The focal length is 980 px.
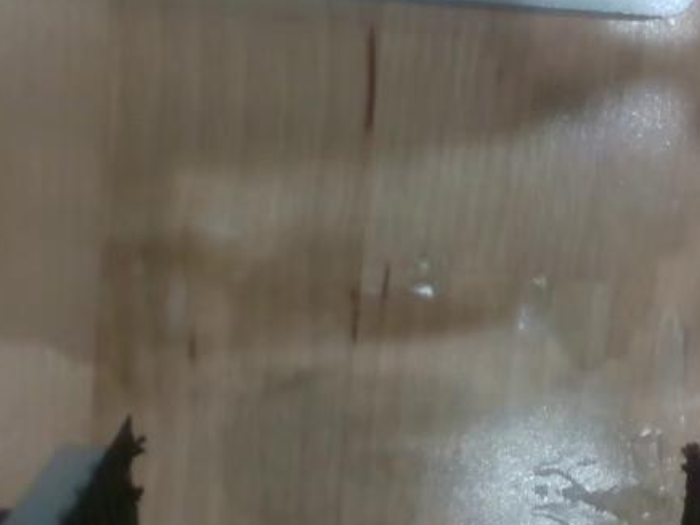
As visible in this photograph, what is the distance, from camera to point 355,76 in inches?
6.59

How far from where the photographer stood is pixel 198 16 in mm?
165

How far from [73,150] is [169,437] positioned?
5.5 centimetres

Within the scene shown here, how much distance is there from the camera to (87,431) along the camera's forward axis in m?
0.18

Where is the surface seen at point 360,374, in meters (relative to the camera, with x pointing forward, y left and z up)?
(0.180, -0.002, -0.021)

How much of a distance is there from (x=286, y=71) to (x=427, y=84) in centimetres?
2.4

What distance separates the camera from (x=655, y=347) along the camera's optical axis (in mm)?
178

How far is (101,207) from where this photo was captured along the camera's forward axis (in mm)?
173

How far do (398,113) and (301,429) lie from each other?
61 millimetres

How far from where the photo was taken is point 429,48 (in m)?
0.17

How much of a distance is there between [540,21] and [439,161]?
0.03 meters

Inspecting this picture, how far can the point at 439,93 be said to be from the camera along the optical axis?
0.17 m

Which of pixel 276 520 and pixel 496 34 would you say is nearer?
pixel 496 34

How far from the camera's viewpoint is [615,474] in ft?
0.60

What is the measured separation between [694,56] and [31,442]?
0.14 m

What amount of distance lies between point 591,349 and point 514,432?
0.070ft

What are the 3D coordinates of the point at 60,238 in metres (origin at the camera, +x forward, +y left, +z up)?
(0.175, 0.050, 0.004)

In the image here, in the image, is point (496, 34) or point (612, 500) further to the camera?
point (612, 500)

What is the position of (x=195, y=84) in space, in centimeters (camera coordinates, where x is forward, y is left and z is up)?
(16.8, 2.6, 3.0)

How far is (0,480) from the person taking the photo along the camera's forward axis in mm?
185
